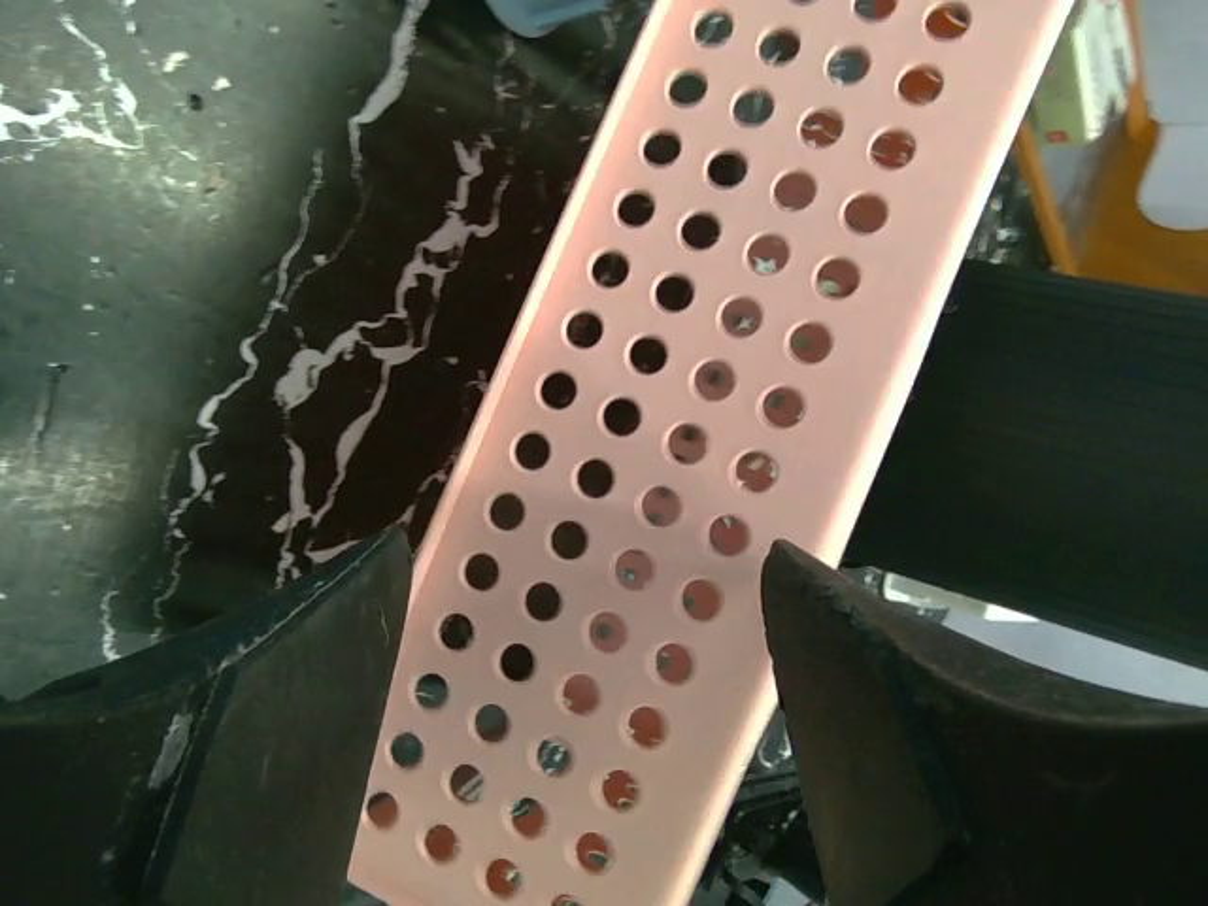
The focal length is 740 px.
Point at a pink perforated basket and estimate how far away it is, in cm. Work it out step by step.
Location: (693, 404)
Edges: (505, 357), (859, 507)
Span in the image = √((859 − 505)² + (507 − 357)²) = 384 px
True span ≈ 9.4 cm
Depth = focal length × true span / span in the image = 740 × 9.4 / 384 = 18.1 cm
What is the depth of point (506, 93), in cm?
26.0
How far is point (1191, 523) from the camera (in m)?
0.339
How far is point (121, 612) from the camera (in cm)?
21.9
